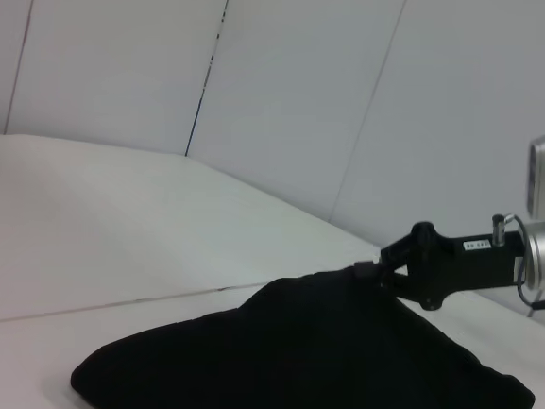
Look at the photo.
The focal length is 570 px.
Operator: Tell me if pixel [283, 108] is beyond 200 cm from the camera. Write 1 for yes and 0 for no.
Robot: 0
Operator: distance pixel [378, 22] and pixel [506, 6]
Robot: about 19.9 cm
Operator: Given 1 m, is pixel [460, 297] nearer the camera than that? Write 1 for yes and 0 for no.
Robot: 1
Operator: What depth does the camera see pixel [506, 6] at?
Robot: about 83.8 cm
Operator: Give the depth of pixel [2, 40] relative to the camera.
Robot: about 87.6 cm
